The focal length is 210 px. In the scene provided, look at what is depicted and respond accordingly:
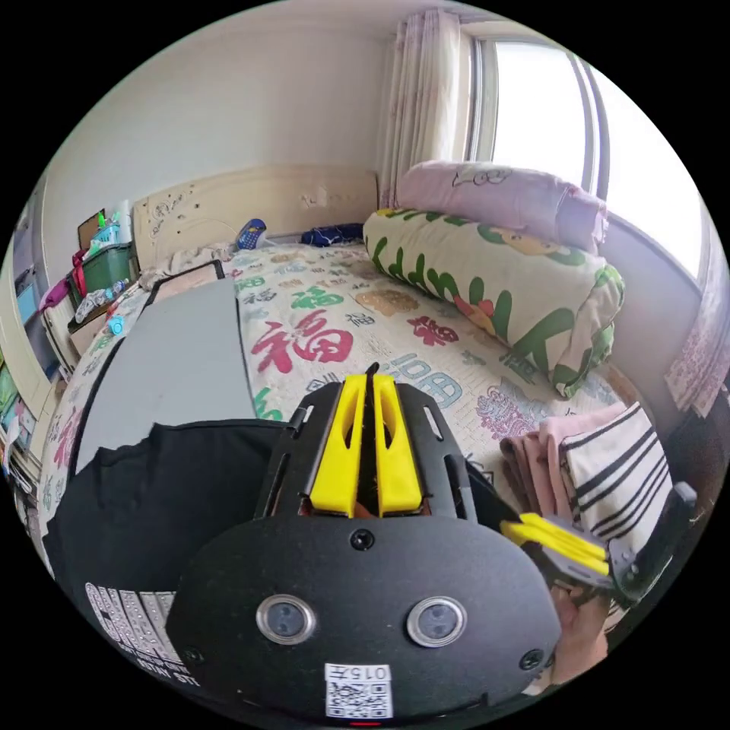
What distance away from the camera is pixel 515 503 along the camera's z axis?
14.44 inches

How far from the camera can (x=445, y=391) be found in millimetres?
642

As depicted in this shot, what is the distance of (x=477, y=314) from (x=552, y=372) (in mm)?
405

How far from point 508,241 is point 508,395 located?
65.2cm

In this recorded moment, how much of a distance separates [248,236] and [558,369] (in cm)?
308.6

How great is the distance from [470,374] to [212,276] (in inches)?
75.91

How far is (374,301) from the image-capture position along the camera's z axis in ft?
3.507

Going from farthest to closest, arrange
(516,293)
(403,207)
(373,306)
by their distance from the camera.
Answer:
1. (403,207)
2. (373,306)
3. (516,293)

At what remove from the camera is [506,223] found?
81.9cm

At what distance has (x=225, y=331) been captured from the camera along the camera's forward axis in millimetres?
787

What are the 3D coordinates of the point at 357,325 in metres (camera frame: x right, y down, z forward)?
(-0.054, -0.198, 0.880)

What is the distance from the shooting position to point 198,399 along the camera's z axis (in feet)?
1.736

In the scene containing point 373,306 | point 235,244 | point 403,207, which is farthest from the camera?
point 235,244

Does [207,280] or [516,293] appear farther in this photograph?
[207,280]

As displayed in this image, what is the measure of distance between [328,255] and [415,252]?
1.010 meters

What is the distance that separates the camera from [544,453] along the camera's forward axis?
34.0cm

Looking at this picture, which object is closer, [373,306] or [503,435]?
[503,435]

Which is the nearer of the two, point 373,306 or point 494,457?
point 494,457

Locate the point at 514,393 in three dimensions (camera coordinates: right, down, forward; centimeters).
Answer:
(50.8, 7.4, 64.9)

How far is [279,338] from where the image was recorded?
775 millimetres

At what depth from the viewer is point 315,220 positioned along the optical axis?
263.0cm

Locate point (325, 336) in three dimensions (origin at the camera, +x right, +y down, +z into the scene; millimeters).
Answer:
(-173, -138, 804)

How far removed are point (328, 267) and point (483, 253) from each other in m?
1.106
